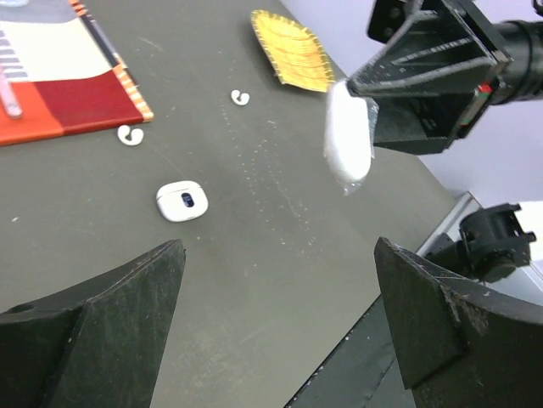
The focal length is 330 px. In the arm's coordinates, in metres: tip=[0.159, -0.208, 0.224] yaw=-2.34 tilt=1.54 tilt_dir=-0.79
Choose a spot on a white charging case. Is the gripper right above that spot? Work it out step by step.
White charging case: pixel (181, 200)
Spot straight below the gripper: (170, 353)
Error right in the image ≈ -0.024 m, ignoring height (the point only appears right of the landing spot because of the viewpoint)
Error up in the image ≈ 0.148 m
Image right, in the arm's axes = (cos(yaw), sin(yaw)) = (cos(-2.34), sin(-2.34)) = (-0.696, -0.718)
Image up, in the arm's axes = (-sin(yaw), cos(yaw)) = (0.718, -0.696)
Move = error right × image right + error up × image up = -0.024 × (-0.696, -0.718) + 0.148 × (0.718, -0.696) = (0.123, -0.086) m
New position = tip + move = (0.159, -0.208) + (0.123, -0.086) = (0.282, -0.294) m
Distance to move = √(0.123² + (-0.086)²) = 0.150 m
Lined up (within 0.02 m)? 0.150 ≥ 0.02, so no
